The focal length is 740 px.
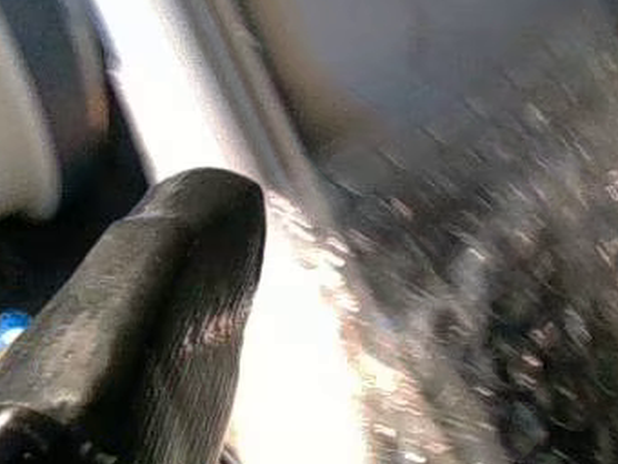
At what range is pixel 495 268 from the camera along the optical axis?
0.136 m

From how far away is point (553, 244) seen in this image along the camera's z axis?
0.446 feet

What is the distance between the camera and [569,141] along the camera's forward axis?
147mm

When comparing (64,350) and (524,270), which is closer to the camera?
(64,350)

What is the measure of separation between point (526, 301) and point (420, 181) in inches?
1.26

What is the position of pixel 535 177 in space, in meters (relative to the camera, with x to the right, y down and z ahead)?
(0.046, -0.011, 0.144)

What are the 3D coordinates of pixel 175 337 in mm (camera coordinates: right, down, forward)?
(-11, 9, 66)

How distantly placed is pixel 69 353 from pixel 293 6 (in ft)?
0.309

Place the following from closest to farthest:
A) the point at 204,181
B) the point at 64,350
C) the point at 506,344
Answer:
1. the point at 64,350
2. the point at 204,181
3. the point at 506,344

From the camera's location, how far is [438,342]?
0.131 m

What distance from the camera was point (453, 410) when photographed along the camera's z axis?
0.123m

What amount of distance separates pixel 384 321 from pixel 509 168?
1.61 inches

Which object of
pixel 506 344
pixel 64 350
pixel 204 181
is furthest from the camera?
pixel 506 344

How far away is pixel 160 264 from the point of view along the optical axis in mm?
67

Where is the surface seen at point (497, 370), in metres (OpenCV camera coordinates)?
(0.033, 0.024, 0.125)

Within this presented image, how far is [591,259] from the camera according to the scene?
13.2 cm

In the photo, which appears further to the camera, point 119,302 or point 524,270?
point 524,270

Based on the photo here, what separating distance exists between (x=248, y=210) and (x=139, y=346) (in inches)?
1.53

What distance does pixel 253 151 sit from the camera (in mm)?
142

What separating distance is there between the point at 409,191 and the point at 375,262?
0.016 m

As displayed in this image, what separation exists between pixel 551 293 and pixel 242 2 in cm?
7.7

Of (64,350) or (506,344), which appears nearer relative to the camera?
(64,350)

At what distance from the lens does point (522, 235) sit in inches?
5.46
